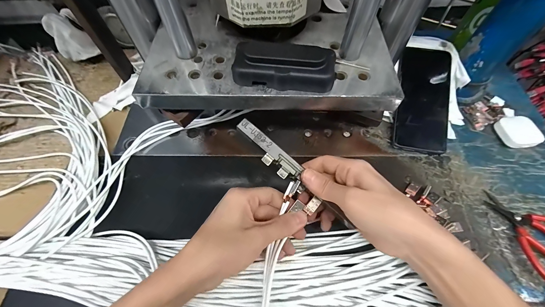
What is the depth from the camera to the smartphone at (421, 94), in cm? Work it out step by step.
Edge pixels: (428, 49), (418, 152)
Real size across the view ≈ 15.6 cm
Size in pixels = sqrt((428 - 418)^2 + (152 - 49)^2) = 103 px
Focal length ≈ 230 px
Depth = focal length * real size / size in pixels = 230 * 15.6 / 103 = 34.8 cm
